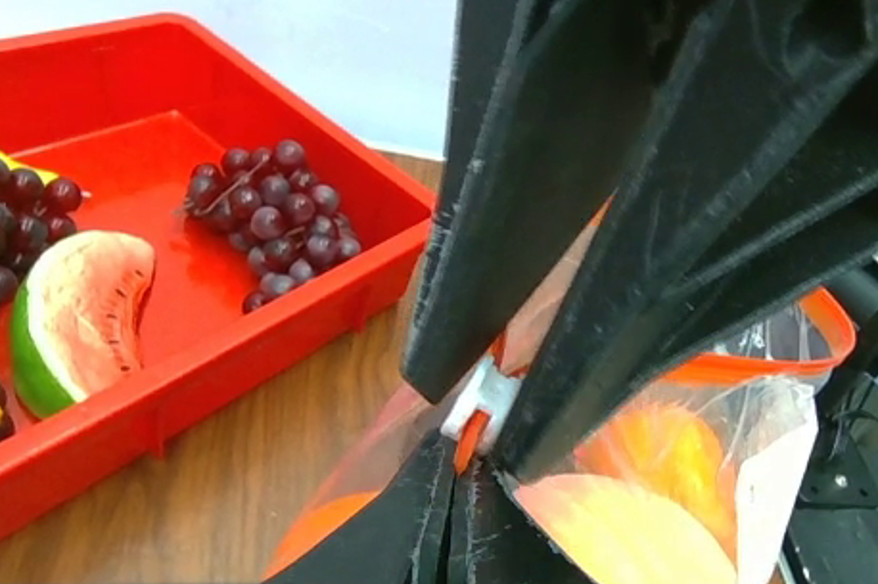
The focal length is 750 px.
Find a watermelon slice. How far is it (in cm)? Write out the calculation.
Position in the image: (81, 293)
Edges: (14, 315), (136, 332)
Size in pixels = √((136 - 14)² + (332 - 315)²) = 123 px
Actual size ≈ 6.1 cm
Depth = focal length · actual size / size in pixels = 750 · 6.1 / 123 = 37.2 cm
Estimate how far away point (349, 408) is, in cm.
44.6
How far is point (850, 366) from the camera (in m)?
0.492
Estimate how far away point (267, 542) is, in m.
0.374
